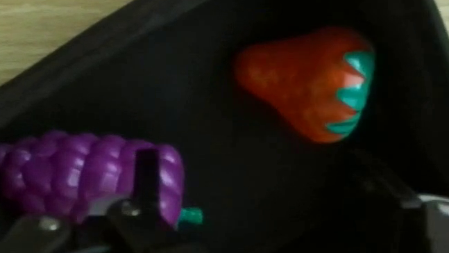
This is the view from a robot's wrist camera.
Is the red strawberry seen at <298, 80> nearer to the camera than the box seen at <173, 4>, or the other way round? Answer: box
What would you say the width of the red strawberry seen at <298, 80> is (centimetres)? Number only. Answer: 4.2
